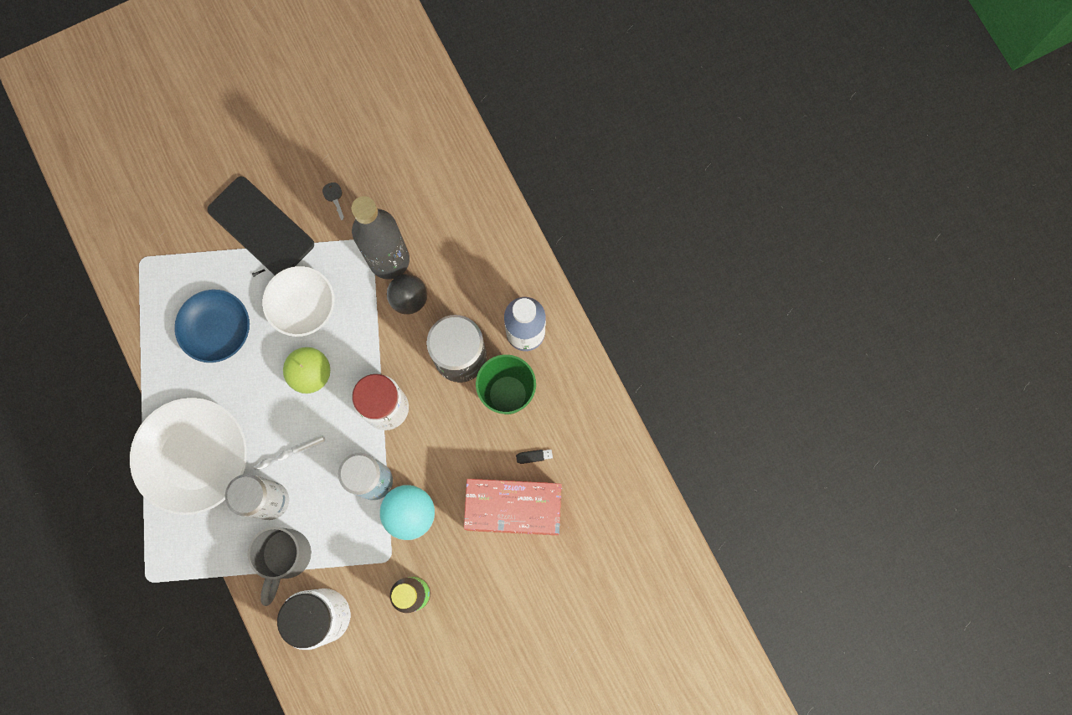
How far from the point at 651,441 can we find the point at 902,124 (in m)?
1.180

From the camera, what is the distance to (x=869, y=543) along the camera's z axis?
85.51 inches

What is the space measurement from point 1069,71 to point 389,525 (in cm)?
181.1

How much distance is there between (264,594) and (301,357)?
316 millimetres

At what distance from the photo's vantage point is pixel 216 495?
1499 millimetres

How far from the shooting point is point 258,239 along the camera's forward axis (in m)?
1.574

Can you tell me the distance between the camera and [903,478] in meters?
2.195

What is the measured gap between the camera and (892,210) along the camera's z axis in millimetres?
2297

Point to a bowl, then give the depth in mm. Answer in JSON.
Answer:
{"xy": [298, 301], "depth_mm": 1562}

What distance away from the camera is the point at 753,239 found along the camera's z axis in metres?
2.287

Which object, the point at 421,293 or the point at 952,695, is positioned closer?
the point at 421,293

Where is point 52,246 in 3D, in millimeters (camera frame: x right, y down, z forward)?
(-1003, -230, 2287)

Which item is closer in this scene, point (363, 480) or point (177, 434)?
point (363, 480)

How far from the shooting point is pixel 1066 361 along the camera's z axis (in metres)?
2.238

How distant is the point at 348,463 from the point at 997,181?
1.594 metres

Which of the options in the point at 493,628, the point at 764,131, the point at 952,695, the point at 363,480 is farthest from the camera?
the point at 764,131

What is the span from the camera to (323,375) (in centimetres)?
150.1

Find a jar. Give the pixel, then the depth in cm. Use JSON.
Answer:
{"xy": [313, 618], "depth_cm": 135.5}

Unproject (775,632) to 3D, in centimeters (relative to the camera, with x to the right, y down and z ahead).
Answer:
(46.6, 53.4, 214.1)
